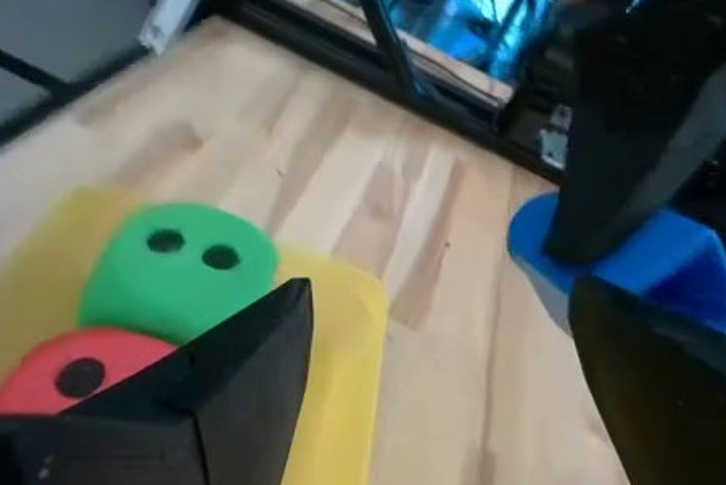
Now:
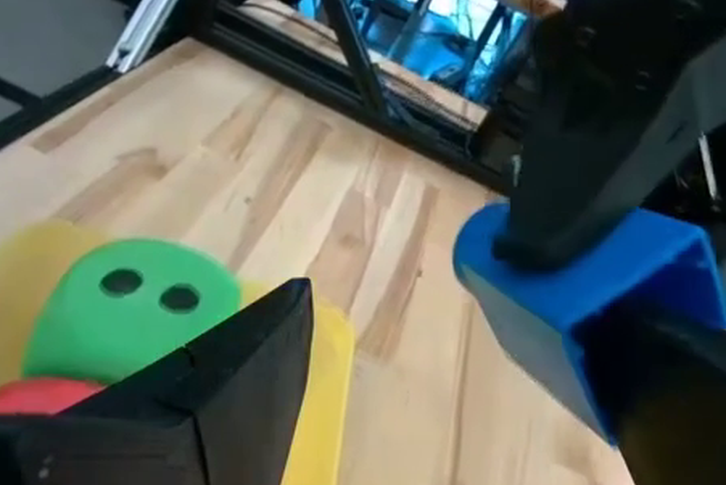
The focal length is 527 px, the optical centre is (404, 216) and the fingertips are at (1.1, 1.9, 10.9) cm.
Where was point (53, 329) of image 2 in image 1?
[104, 284]
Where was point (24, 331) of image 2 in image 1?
[76, 286]
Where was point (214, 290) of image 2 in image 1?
[254, 251]
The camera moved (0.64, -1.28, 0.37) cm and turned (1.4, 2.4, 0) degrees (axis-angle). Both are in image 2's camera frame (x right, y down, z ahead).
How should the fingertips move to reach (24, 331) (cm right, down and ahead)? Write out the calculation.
Match in image 1: (76, 286)
Lens distortion: small
Without the rotation = (76, 286) rotated by (-1.4, -2.4, 0) degrees = (43, 301)
Shift in y = 301 - 331 = -30 px
Pixels from centre = 301 - 216 = 85 px
Depth = (focal length * move down - pixels from centre * move ahead) / shift = (527 * (-1.28) - 85 * 0.37) / (-30) = (-674.56 - 31.45) / (-30) = -706.01 / (-30) = 23.5 cm
Right of the camera ~ -17.2 cm
Down from the camera ~ 5.2 cm
Offset = (right, down, depth) - fingertips = (-17.2, 5.2, 23.5) - (1.1, 1.9, 10.9) = (-18.3, 3.3, 12.6) cm
Between the fingers? no
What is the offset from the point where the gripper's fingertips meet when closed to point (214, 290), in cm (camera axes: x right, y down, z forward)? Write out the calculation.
Match in image 1: (254, 251)
Lens distortion: small
Without the rotation = (254, 251) rotated by (-1.4, -2.4, 0) degrees = (230, 264)
Shift in y = 264 - 290 = -26 px
Pixels from centre = 264 - 216 = 48 px
Depth = (focal length * move down - pixels from centre * move ahead) / shift = (527 * (-1.28) - 48 * 0.37) / (-26) = (-674.56 - 17.76) / (-26) = -692.32 / (-26) = 26.6 cm
Right of the camera = (x - centre x) * depth / focal length = (214 - 404) * 26.6 / 527 = -9.6 cm
Down from the camera = (y - centre y) * depth / focal length = (290 - 216) * 26.6 / 527 = 3.7 cm
Offset = (right, down, depth) - fingertips = (-9.6, 3.7, 26.6) - (1.1, 1.9, 10.9) = (-10.7, 1.8, 15.7) cm
Between the fingers? no
